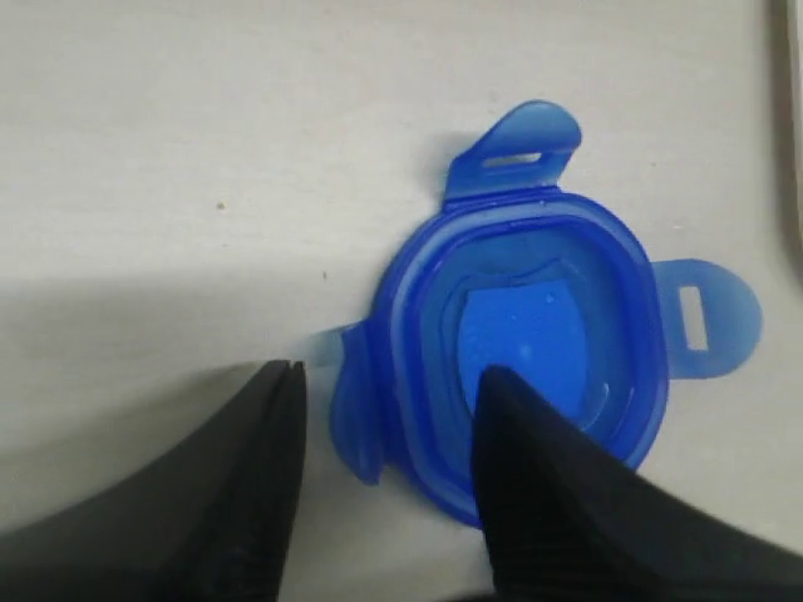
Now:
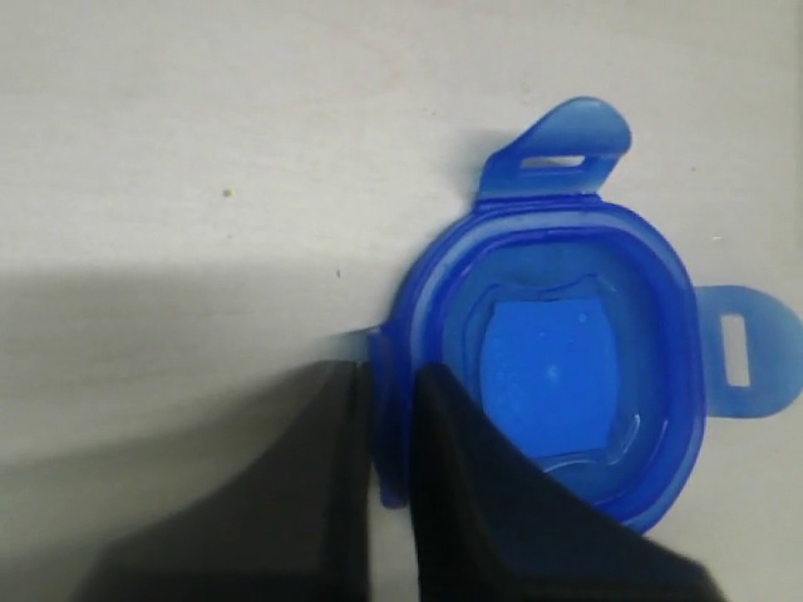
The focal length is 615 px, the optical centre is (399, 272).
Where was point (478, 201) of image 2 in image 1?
[446, 201]
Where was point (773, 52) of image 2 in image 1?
[728, 47]
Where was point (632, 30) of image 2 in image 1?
[592, 36]
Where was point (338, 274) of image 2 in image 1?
[324, 275]
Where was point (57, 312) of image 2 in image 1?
[71, 321]
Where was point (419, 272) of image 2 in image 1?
[399, 271]
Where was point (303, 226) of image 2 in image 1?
[290, 233]
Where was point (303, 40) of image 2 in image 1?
[283, 63]
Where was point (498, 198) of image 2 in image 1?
[464, 197]
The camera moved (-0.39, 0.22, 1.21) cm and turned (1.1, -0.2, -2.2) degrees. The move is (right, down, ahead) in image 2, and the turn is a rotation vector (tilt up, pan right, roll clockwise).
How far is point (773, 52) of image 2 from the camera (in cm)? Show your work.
Match in image 1: (728, 47)
Lens distortion: small
With the camera's turn undone = (728, 47) rotated by (-1.1, 0.2, 2.2) degrees = (737, 73)
Shift in x = 737 − 773 = -36 px
Pixels from centre = 737 − 399 = 338 px
Depth = (focal length × move right − pixels from centre × move ahead) ÷ shift = (615 × (-0.39) − 338 × 1.21) ÷ (-36) = (-239.85 − 408.98) ÷ (-36) = -648.83 ÷ (-36) = 18.0 cm
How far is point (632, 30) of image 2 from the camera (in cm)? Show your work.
Match in image 1: (592, 36)
Lens distortion: small
With the camera's turn undone = (592, 36) rotated by (-1.1, 0.2, 2.2) degrees = (602, 57)
Shift in x = 602 − 632 = -30 px
Pixels from centre = 602 − 399 = 203 px
Depth = (focal length × move right − pixels from centre × move ahead) ÷ shift = (615 × (-0.39) − 203 × 1.21) ÷ (-30) = (-239.85 − 245.63) ÷ (-30) = -485.48 ÷ (-30) = 16.2 cm
